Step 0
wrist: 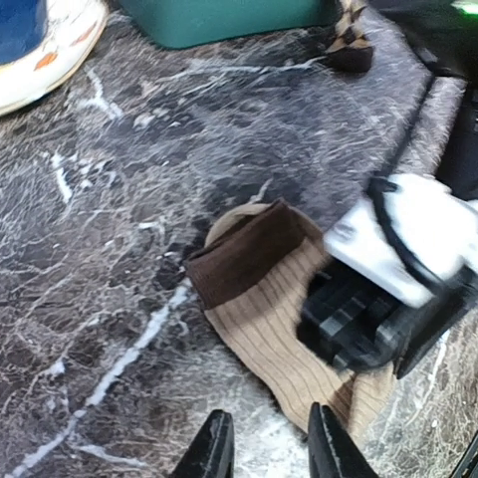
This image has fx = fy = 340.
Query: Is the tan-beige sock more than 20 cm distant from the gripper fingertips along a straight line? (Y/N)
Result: N
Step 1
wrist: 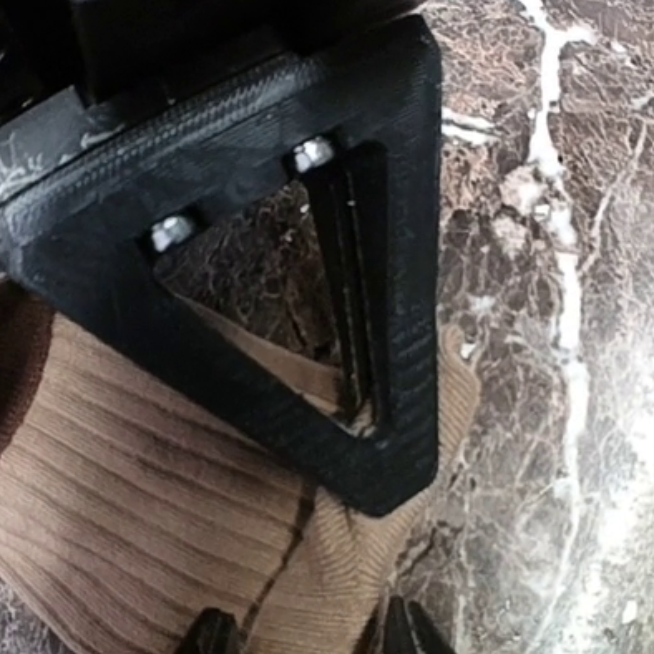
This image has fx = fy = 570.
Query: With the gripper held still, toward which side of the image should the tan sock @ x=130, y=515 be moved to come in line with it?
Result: right
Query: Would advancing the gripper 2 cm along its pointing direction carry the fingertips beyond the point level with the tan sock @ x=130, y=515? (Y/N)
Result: N
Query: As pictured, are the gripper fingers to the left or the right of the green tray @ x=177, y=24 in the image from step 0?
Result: right
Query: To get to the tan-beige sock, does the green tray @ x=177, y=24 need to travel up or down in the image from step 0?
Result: down
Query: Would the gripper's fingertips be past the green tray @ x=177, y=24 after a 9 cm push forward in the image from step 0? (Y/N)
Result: N
